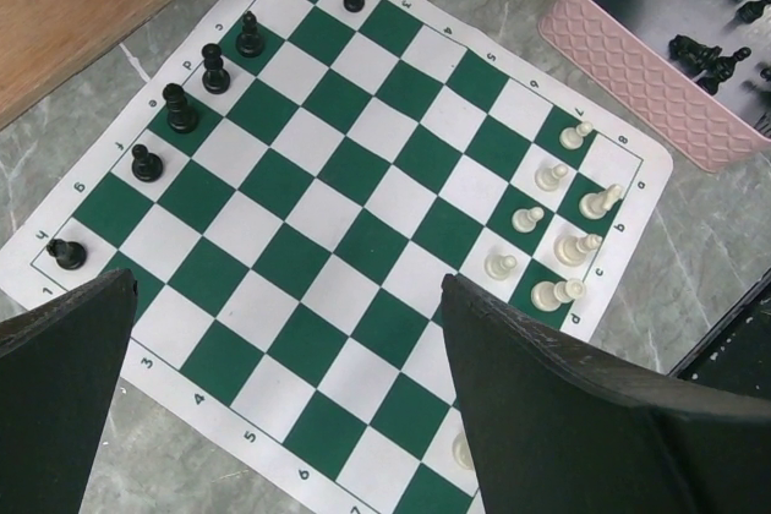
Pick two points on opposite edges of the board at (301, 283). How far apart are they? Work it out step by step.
Actual span ≈ 33.2 cm
Opposite edges: (206, 436), (463, 24)
Span in the image = √((463 - 206)² + (436 - 24)²) = 486 px
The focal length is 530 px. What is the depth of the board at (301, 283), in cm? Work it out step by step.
Distance from the camera = focal length × actual span / span in the image = 530 × 33.2 / 486 = 36.2 cm
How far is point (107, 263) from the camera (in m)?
0.323
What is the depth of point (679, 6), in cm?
41.3
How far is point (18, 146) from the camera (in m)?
0.339
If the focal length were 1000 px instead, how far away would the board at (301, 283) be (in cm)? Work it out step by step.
Distance from the camera = focal length × actual span / span in the image = 1000 × 33.2 / 486 = 68.3 cm
